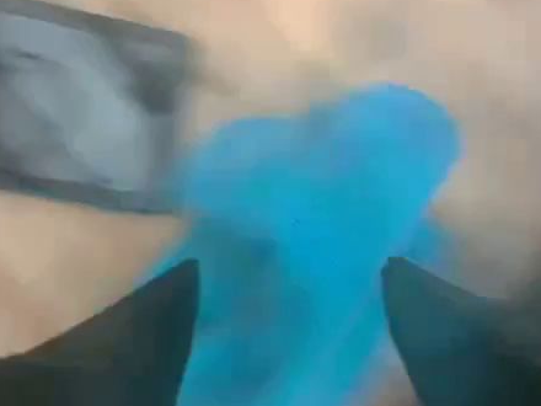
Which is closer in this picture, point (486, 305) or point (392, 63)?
point (486, 305)

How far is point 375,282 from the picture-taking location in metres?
0.221

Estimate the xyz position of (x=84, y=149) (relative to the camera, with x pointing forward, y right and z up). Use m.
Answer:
(0.227, -0.108, 0.031)

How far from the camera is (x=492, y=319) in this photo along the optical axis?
73 mm

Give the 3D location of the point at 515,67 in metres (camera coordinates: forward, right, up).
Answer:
(0.277, 0.166, 0.092)

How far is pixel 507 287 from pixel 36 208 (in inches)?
11.45

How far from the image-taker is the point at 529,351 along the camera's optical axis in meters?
0.062

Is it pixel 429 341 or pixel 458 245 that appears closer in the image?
pixel 429 341

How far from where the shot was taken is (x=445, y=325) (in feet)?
0.258

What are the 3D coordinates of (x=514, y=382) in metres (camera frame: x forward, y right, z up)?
(0.062, 0.037, -0.027)

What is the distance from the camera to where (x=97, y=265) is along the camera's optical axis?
22.2 cm

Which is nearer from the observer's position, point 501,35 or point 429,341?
point 429,341

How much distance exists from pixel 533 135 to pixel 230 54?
208 mm

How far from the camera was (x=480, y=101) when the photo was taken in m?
0.270

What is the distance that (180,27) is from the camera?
243 mm

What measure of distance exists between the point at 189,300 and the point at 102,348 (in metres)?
0.035

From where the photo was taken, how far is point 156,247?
22.8 cm

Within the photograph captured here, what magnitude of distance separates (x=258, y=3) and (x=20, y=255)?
8.13 inches

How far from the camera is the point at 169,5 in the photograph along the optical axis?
243 millimetres

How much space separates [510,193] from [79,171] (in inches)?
10.66

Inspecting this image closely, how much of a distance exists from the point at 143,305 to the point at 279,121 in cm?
18.7
